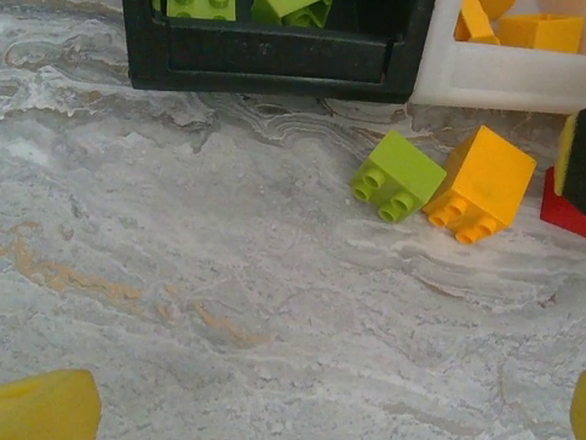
In camera coordinates, the yellow brick at (x=482, y=184) has a depth of twenty centimetres.
Between pixel (x=449, y=129) and pixel (x=434, y=67), the one that comes first in depth is pixel (x=434, y=67).
Seen from the camera, pixel (x=454, y=427) lies at a depth of twenty centimetres.
Pixel (x=107, y=262) is at a depth of twenty centimetres.
Pixel (x=448, y=92) sits twenty-one centimetres from the camera.
The distance between the camera and pixel (x=304, y=392) comes out to twenty centimetres.
